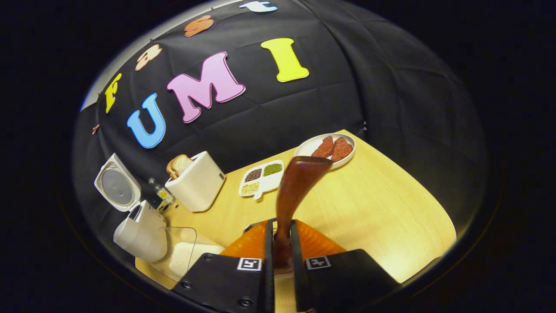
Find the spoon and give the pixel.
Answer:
[295,187]

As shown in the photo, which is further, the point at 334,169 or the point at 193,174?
the point at 193,174

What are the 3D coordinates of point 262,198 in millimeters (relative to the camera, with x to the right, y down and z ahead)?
(-41, 120, 358)

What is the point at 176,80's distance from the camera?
1.479 feet

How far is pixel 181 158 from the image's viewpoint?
409 millimetres

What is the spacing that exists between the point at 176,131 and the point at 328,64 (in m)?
0.875

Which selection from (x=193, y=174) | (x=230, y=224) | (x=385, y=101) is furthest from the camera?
(x=385, y=101)

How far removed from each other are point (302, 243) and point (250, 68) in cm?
68.9

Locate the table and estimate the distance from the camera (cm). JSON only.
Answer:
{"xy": [382, 204], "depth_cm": 19.0}

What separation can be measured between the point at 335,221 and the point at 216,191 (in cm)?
41.6

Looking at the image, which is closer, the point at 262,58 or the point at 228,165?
the point at 262,58

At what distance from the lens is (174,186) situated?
344 millimetres

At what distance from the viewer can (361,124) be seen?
0.654m

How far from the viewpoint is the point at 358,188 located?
252mm

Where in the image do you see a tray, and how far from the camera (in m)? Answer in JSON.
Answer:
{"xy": [262, 178], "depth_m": 0.432}

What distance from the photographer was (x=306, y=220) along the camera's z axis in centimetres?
24.3

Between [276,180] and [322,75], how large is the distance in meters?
0.584

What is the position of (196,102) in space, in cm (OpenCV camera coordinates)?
(-39.2, -31.2, 53.1)

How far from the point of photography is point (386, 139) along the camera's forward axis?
56.3 cm

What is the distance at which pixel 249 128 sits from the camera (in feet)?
2.044
